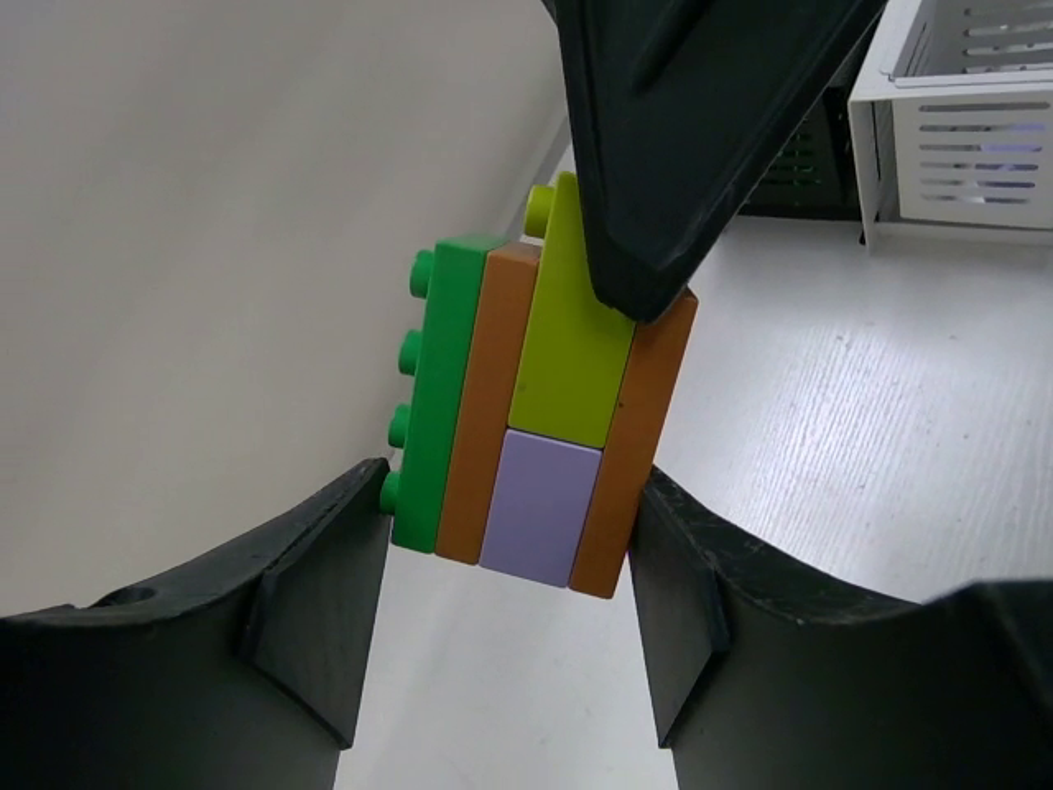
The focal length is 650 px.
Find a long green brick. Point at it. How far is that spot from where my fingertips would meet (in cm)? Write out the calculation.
Where the fingertips would meet: pixel (505, 474), depth ≈ 14.9 cm
Long green brick: pixel (448, 275), depth ≈ 11.6 cm
Ahead = object depth − fingertip depth = 11.6 − 14.9 = -3.3 cm
Right of the fingertips ≈ -0.9 cm
Down from the fingertips ≈ -3.9 cm
Distance = √(ahead² + right² + down²) = √((-3.3)² + (-0.9)² + (-3.9)²) = 5.2 cm
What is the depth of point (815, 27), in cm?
9.0
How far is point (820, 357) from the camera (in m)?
0.396
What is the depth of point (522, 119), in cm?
60.4
